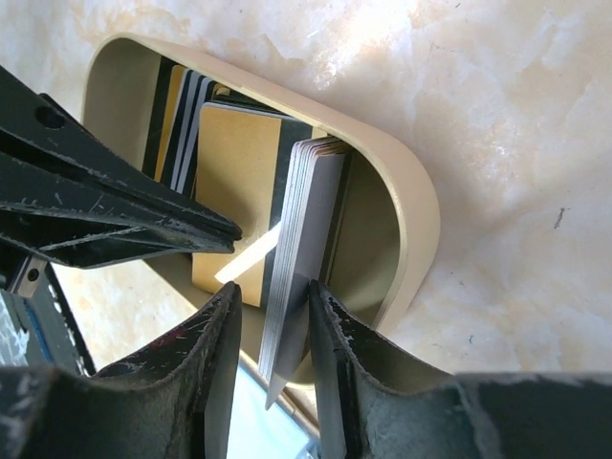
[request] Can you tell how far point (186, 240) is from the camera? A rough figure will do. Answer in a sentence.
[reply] Its depth is about 17 cm.
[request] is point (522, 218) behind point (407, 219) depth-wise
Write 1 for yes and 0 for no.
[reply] 1
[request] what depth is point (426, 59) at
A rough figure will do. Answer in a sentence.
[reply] Its depth is about 15 cm.
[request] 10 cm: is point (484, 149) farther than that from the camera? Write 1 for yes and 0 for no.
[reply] 1
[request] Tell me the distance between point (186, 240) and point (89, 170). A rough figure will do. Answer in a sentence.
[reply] The distance is about 5 cm.
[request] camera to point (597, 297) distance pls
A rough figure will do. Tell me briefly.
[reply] 14 cm from the camera.
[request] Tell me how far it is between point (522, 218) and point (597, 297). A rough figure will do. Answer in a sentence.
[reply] The distance is about 3 cm.
